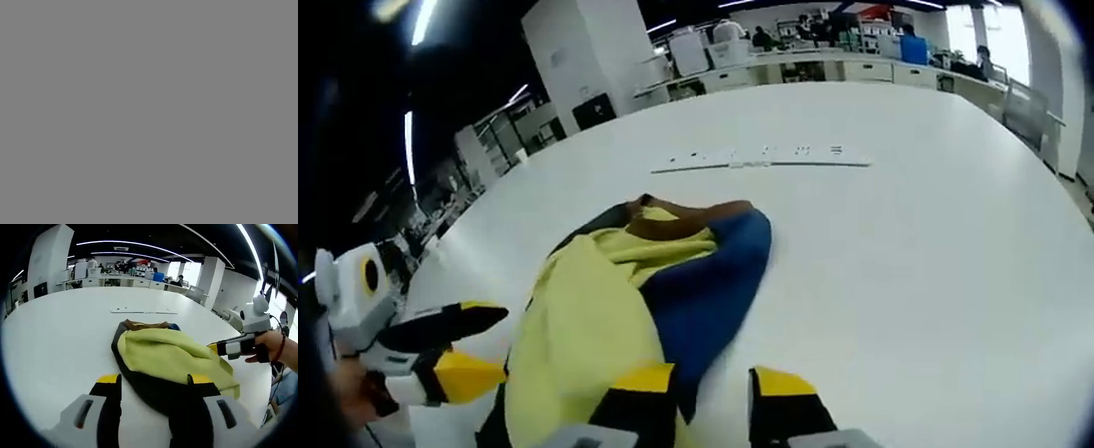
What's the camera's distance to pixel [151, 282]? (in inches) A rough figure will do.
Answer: 82in
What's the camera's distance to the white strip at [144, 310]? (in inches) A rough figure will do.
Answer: 15in
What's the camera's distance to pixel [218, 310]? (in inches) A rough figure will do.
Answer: 162in
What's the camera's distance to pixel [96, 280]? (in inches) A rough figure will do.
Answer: 59in
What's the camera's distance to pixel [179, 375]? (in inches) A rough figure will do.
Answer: 5in
